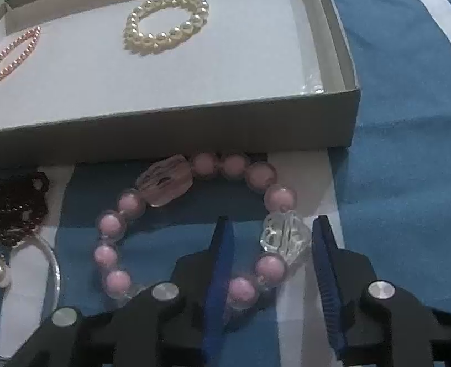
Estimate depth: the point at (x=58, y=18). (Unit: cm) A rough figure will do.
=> approx. 28 cm
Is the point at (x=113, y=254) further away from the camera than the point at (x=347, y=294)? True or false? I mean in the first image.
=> true
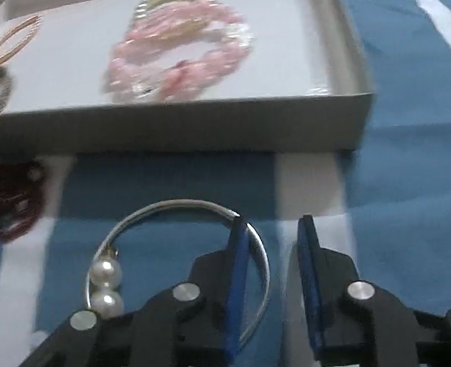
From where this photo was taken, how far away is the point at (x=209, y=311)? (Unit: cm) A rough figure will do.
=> approx. 8 cm
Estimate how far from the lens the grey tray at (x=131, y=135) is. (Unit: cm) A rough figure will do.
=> approx. 14 cm
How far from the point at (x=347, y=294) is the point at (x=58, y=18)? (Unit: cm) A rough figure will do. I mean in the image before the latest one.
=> approx. 34 cm
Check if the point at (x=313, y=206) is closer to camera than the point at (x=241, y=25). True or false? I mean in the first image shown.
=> true
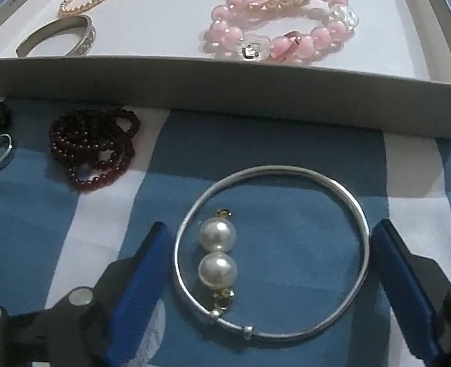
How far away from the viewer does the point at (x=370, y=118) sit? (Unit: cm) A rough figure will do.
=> approx. 13 cm
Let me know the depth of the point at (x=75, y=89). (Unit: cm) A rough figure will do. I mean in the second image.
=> approx. 19 cm
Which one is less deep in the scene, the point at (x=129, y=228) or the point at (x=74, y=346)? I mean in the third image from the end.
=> the point at (x=74, y=346)
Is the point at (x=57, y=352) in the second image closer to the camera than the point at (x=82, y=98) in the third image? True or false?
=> true
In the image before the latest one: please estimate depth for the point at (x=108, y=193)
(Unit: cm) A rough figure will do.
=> approx. 15 cm
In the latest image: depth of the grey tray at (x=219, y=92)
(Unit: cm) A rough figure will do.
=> approx. 14 cm
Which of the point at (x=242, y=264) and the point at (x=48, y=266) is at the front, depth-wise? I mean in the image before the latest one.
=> the point at (x=242, y=264)
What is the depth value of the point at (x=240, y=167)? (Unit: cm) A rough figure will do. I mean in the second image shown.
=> approx. 15 cm
